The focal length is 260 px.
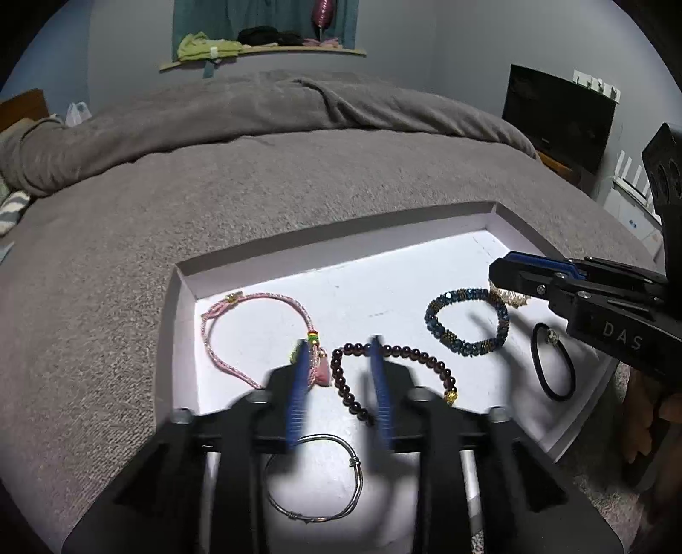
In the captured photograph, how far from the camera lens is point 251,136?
1.558 feet

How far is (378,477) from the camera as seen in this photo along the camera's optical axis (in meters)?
0.099

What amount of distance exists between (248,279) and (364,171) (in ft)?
0.806

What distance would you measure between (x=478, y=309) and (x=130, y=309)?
26.6 cm

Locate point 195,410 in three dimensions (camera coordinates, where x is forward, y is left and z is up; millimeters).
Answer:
(113, 78, -69)

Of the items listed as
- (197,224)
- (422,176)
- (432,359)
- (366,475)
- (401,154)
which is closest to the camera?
(366,475)

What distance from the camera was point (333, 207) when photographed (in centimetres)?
26.3

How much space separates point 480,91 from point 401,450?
2.090 metres

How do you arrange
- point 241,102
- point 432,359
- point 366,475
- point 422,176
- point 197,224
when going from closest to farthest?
point 366,475 < point 432,359 < point 197,224 < point 422,176 < point 241,102

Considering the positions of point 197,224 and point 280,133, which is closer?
point 197,224

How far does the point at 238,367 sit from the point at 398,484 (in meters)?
0.107

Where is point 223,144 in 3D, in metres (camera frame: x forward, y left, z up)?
(0.440, 0.239, 0.276)

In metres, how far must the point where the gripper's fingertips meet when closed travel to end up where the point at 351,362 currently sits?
0.019

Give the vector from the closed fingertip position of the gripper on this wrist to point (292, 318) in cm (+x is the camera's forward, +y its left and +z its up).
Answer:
(3.4, 3.1, 1.1)

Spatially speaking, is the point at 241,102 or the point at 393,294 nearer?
the point at 393,294

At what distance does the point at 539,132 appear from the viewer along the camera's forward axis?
38.32 inches

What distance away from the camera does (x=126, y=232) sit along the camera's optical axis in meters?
0.227

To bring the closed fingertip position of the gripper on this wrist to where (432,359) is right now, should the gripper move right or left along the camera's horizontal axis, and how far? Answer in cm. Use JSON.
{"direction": "right", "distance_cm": 5.3}

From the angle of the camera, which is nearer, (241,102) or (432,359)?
(432,359)

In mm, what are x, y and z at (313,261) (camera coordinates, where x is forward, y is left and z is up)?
(190, 20, 15)

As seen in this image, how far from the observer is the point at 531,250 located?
0.659 ft

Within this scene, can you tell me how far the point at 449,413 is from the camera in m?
0.069

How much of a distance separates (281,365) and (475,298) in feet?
0.468

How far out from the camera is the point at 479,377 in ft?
0.443

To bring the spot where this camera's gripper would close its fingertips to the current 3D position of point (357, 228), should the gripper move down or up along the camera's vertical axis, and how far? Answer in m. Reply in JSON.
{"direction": "up", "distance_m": 0.073}

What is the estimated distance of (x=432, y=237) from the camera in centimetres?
22.2

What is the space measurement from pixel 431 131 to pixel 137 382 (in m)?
0.734
